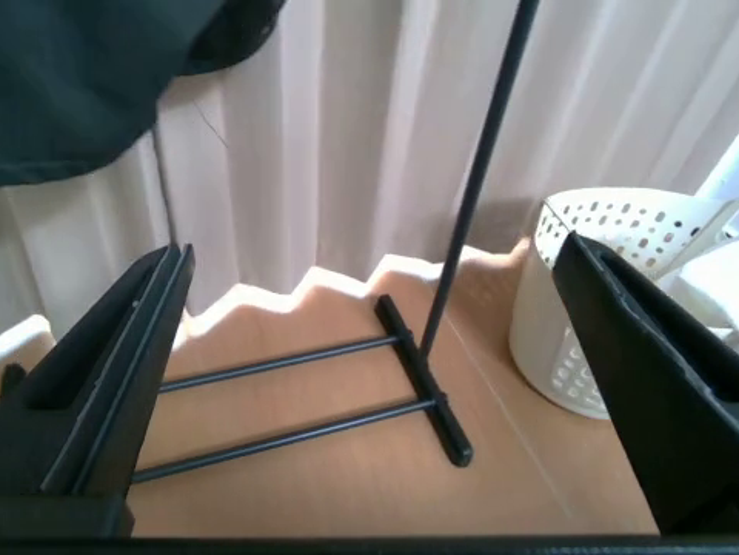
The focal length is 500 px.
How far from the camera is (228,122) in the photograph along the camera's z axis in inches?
35.42

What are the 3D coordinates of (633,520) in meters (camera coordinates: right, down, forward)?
(0.454, 0.420, 0.897)

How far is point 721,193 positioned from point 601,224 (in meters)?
0.611

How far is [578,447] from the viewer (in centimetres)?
99.6

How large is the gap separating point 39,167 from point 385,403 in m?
0.803

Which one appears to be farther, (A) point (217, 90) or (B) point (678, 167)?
(B) point (678, 167)

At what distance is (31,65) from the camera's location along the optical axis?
0.923 feet

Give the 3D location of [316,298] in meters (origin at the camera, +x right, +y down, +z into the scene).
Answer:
(-0.133, 0.050, 1.228)

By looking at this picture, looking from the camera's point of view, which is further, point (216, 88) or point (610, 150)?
point (610, 150)

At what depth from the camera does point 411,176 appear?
115.9cm

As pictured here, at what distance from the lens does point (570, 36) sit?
996 millimetres

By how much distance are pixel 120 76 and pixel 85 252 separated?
711mm

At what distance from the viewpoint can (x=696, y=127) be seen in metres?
1.313

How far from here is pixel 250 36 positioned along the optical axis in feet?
2.032

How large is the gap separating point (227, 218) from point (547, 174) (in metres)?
0.760

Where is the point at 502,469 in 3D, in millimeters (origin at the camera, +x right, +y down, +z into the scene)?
(241, 352, 940)

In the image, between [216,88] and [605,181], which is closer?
[216,88]

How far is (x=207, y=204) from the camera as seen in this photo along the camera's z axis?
3.157 ft

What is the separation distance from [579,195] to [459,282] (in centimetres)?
37.7

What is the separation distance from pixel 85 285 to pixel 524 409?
91.9 cm

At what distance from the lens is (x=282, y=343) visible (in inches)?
43.68
